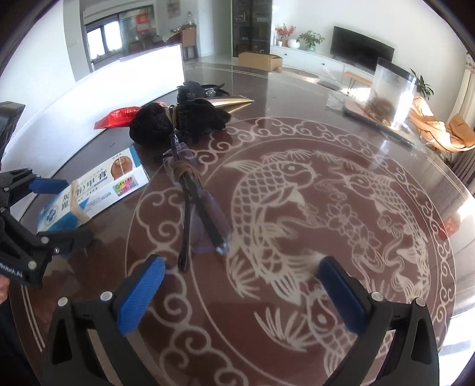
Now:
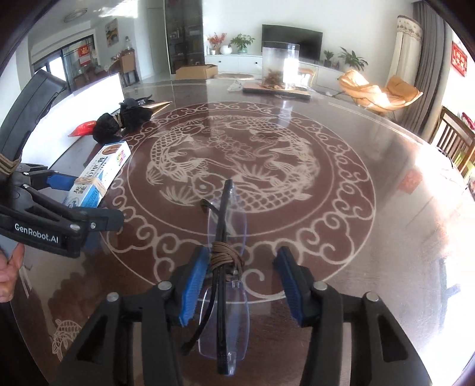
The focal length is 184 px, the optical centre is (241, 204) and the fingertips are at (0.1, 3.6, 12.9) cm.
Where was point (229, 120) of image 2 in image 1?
[346, 169]
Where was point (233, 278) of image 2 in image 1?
out of view
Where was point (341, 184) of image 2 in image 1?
[438, 310]
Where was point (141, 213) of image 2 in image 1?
[221, 346]
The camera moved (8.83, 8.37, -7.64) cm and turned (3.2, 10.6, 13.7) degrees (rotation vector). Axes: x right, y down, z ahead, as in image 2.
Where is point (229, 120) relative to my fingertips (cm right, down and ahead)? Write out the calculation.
Same point in image 1: (346, 169)
Lens distortion: too large to triangulate
Depth by eye: about 26.8 cm
Right of the camera: about -1.8 cm
Down from the camera: about -13.3 cm
From the fingertips = (right, down, depth) - fingertips = (-1.8, -13.3, 26.8) - (0.1, 3.6, 12.9) = (-1.9, -16.9, 13.9) cm
Between the fingers? no
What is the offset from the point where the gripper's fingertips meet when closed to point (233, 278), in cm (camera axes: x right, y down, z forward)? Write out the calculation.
Same point in image 1: out of view, so can't triangulate
Depth by eye: about 11.2 cm
Right of the camera: about -0.5 cm
Down from the camera: about 4.8 cm
From the fingertips = (right, down, depth) - fingertips = (-0.5, 4.8, 11.2) - (0.1, 3.6, 12.9) = (-0.6, 1.2, -1.7) cm
Between the fingers? yes
